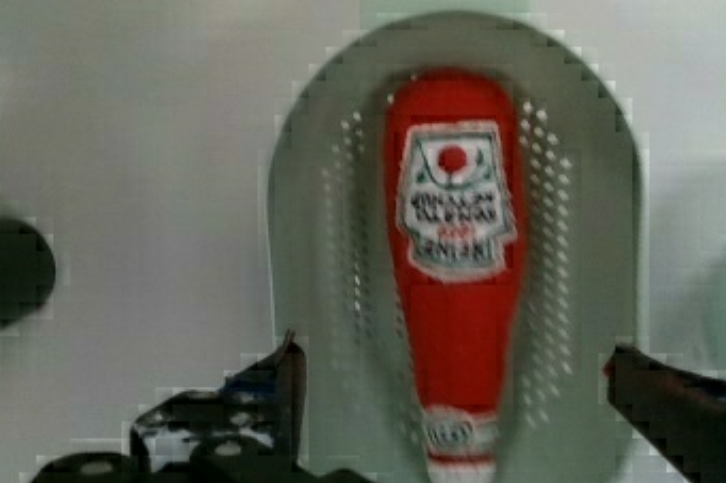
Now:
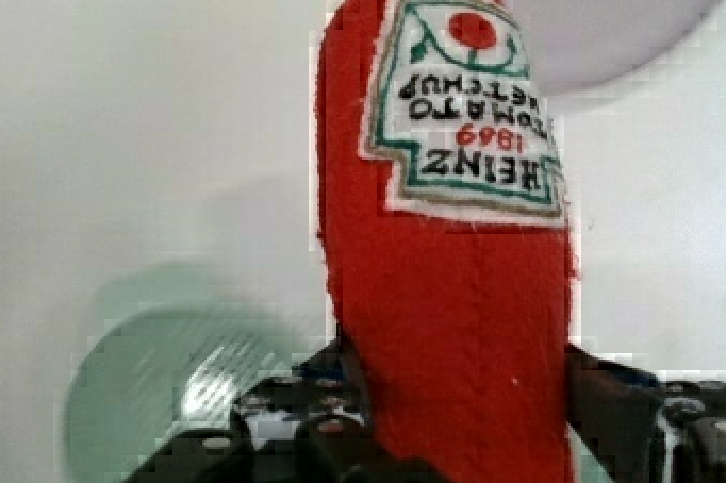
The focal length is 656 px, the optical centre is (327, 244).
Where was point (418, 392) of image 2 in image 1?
moved
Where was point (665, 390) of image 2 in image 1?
on the gripper
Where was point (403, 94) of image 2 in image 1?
moved
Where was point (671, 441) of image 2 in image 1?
on the gripper
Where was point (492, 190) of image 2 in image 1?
moved
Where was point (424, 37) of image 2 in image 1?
moved
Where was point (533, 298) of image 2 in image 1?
moved
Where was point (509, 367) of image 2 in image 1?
moved
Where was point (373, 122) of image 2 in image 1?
moved
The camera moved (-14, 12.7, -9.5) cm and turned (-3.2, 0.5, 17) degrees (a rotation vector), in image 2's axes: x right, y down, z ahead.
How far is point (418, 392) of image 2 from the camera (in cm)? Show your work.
Match in image 1: it moved, so can't triangulate
Depth by eye ≈ 13.8 cm
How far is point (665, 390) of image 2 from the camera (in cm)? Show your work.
Match in image 1: it moves with the camera, so can't triangulate
Depth by eye ≈ 13.2 cm
